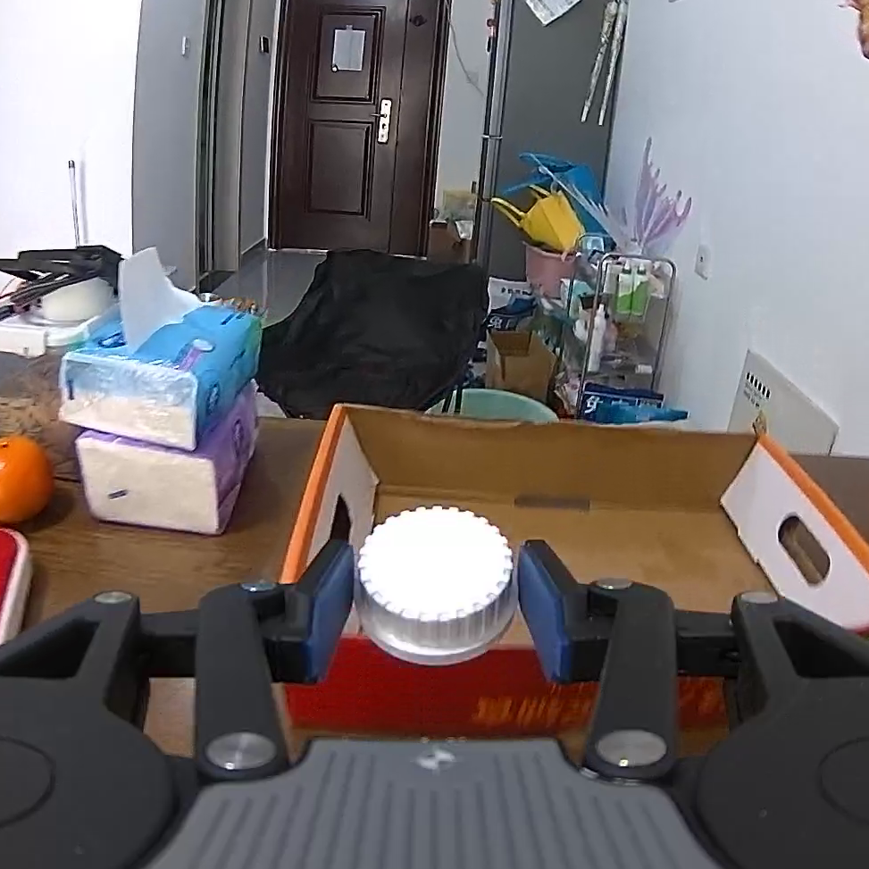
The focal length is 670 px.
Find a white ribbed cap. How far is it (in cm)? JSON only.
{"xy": [434, 592], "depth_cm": 13.3}
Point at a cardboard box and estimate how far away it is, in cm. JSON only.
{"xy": [697, 515], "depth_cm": 49.8}
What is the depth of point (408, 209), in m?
4.63
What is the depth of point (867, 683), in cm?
6.3
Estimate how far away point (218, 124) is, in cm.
355.2
